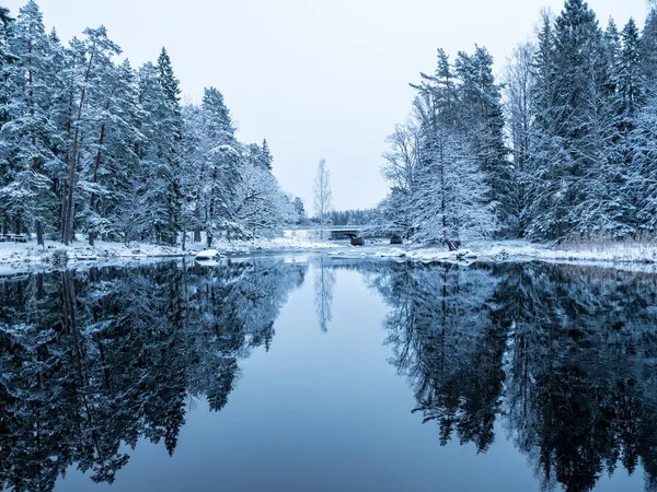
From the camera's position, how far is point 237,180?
4169 cm

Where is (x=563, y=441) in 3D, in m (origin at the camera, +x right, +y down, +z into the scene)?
(2.26, 1.88, 3.71)

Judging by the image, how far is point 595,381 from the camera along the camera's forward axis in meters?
5.07

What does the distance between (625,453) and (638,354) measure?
3.39 m

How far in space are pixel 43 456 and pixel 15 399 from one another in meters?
1.72

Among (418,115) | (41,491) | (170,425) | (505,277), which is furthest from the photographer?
(418,115)

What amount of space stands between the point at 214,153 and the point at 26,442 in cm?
3775

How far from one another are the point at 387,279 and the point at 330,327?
8375 millimetres

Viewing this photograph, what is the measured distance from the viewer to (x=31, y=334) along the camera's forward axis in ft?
25.1

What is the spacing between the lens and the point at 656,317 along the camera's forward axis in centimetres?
854

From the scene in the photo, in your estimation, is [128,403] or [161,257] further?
[161,257]

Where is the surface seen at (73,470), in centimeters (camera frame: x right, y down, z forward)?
(-221, 195, 335)

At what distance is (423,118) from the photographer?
39188mm

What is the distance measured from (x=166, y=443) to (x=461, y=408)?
3.22 metres

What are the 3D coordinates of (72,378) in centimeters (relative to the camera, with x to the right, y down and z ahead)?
(-355, 185, 537)

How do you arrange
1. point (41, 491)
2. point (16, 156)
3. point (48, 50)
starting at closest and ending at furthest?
point (41, 491)
point (16, 156)
point (48, 50)

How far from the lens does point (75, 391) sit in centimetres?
492

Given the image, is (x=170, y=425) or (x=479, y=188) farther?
(x=479, y=188)

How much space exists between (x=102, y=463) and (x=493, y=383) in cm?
455

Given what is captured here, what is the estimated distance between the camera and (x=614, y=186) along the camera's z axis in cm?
2600

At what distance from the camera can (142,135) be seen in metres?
35.0

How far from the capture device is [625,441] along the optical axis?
3.67 metres

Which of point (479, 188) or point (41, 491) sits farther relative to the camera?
point (479, 188)
